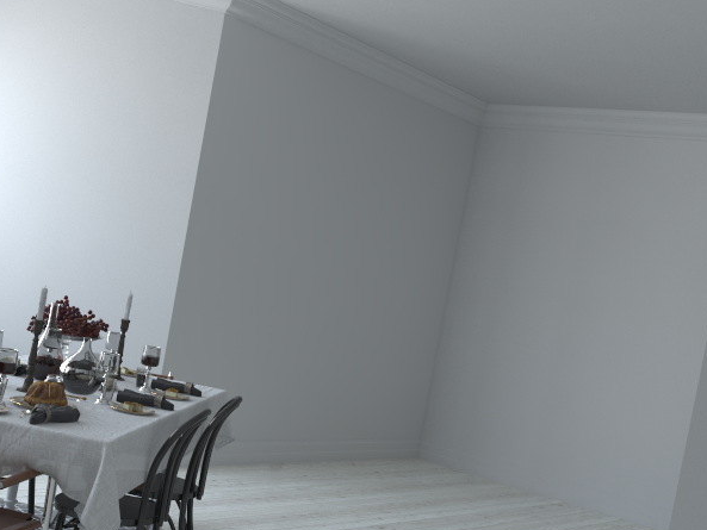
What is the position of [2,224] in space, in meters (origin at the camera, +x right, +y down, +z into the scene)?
(-2.30, -0.26, 6.96)

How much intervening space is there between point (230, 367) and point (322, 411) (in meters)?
1.22

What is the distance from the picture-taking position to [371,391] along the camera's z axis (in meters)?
9.19

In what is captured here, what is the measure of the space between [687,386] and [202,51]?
4.58 meters

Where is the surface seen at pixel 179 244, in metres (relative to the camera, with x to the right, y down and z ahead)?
(-1.19, -0.14, 7.25)

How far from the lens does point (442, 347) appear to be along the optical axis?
9.90m

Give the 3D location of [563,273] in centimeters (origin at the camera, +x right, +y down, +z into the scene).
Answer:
(183, 8, 924)

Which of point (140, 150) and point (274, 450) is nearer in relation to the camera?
point (140, 150)

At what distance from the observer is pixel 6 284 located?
6.98 meters

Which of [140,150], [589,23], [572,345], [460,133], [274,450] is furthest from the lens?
[460,133]

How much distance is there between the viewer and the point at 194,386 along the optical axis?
546 centimetres

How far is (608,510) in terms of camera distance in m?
8.69

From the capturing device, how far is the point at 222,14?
7.28 meters

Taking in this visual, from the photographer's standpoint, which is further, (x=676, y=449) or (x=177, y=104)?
(x=676, y=449)

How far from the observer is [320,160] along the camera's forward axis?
825 cm

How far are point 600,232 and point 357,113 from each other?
2.35m

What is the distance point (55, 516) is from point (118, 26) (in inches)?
130

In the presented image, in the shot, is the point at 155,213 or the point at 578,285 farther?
the point at 578,285

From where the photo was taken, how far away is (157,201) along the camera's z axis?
7.20 meters

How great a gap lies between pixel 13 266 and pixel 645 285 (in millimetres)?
5000

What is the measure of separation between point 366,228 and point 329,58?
1.45 meters

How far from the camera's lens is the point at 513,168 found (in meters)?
9.68

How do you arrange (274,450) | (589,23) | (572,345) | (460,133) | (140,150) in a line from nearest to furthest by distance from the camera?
1. (589,23)
2. (140,150)
3. (274,450)
4. (572,345)
5. (460,133)
